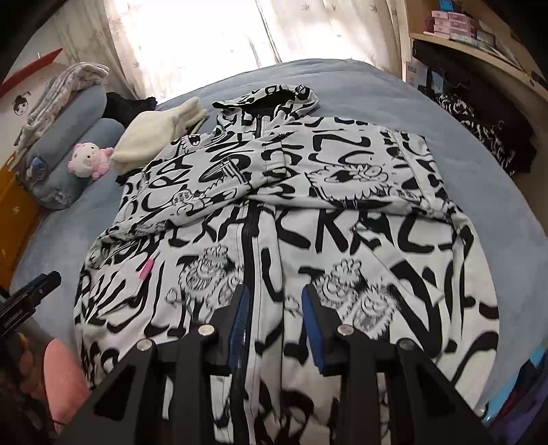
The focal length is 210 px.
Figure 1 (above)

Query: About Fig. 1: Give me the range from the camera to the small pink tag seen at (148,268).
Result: 10.4 in
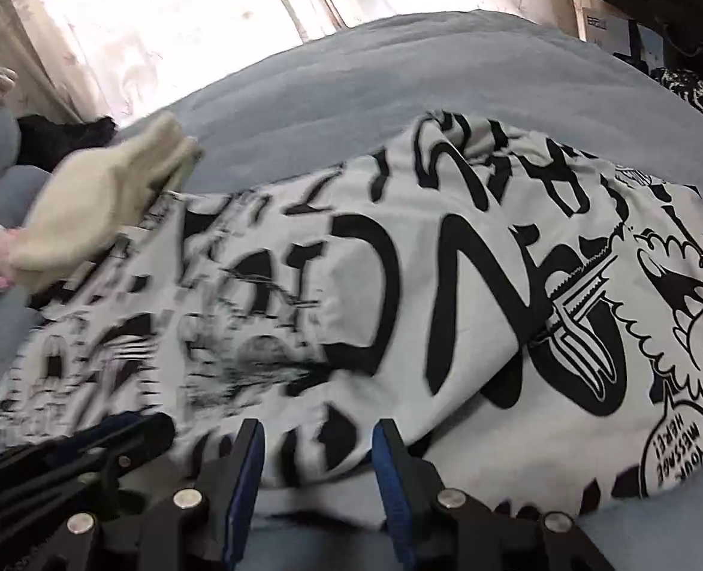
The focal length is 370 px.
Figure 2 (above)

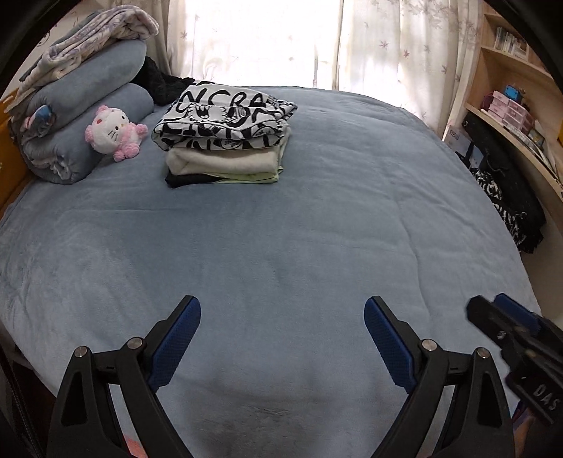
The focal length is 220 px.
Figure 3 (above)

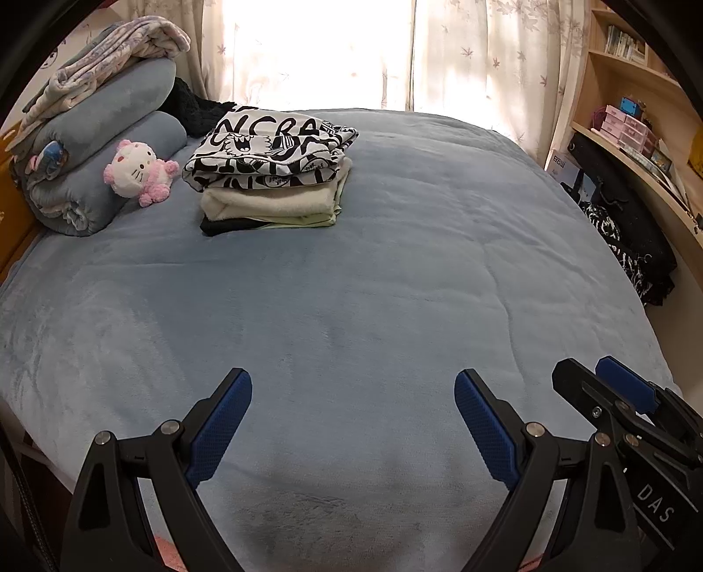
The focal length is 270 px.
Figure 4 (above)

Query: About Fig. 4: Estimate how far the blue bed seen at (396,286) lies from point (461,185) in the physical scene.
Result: 15.5 in
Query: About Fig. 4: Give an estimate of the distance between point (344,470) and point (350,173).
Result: 23.1 in
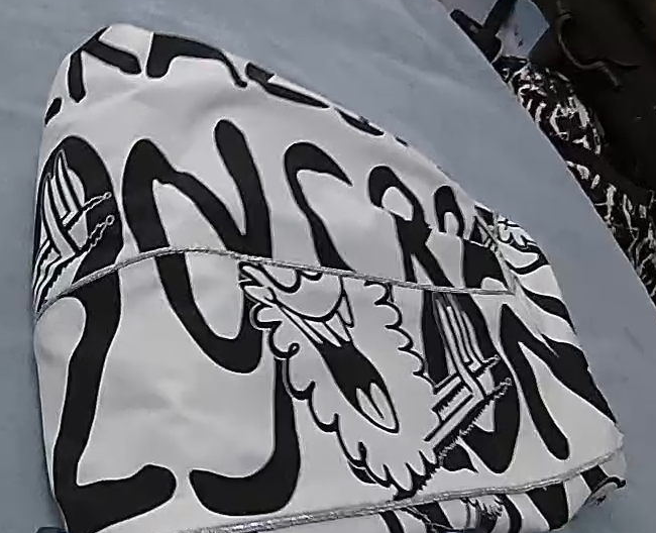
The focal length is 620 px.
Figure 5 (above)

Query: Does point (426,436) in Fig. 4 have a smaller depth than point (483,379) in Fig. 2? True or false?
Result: false
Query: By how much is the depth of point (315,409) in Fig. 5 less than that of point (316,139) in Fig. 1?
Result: 5.8 in
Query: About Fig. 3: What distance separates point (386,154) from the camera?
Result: 23.3 in
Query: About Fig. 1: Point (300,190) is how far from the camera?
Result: 11.4 in
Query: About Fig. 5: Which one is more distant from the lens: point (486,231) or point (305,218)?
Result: point (486,231)
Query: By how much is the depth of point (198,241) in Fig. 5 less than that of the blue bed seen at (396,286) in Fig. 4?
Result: 5.3 in
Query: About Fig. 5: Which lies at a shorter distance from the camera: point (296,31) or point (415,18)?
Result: point (296,31)
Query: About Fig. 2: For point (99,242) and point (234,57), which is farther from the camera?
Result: point (234,57)
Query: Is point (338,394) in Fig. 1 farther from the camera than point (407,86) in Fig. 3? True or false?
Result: false
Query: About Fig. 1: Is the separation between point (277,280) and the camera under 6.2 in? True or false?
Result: false
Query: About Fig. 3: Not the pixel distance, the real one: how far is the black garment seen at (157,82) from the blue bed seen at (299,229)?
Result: 47.5 in
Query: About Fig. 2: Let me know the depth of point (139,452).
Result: 4.9 in
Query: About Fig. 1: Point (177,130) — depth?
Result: 18.7 in
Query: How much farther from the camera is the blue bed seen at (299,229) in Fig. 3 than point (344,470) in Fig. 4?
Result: 5.8 in
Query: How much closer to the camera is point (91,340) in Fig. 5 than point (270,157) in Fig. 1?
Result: 5.0 in
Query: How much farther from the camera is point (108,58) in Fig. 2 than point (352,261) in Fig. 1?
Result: 28.6 in
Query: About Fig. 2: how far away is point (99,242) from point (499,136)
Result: 16.9 in
